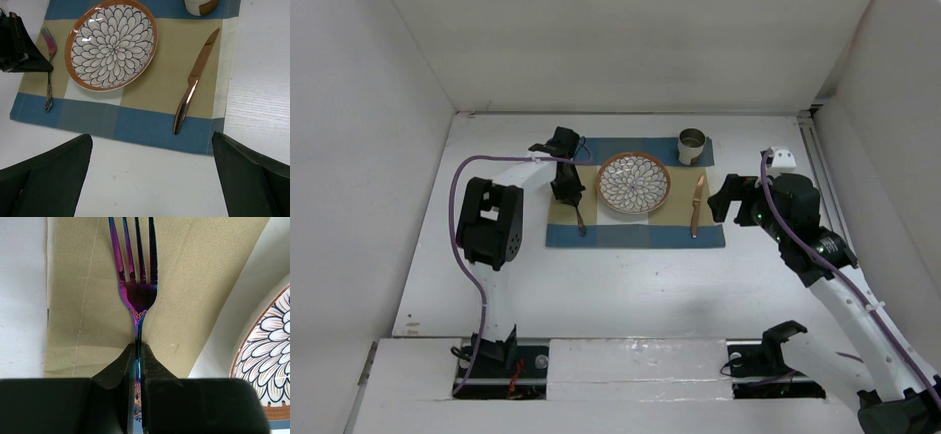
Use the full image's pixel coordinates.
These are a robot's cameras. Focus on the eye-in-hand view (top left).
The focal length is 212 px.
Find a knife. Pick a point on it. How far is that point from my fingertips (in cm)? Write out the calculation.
Where the fingertips would meet: pixel (151, 138), depth ≈ 14.9 cm
Knife: pixel (195, 83), depth ≈ 38.3 cm
Ahead = object depth - fingertip depth = 38.3 - 14.9 = 23.4 cm
Right of the fingertips ≈ 7.1 cm
Down from the fingertips ≈ -6.9 cm
Total distance = √(ahead² + right² + down²) = √(23.4² + 7.1² + (-6.9)²) = 25.4 cm
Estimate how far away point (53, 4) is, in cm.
53.3
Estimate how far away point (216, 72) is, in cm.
37.8
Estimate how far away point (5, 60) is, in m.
0.39
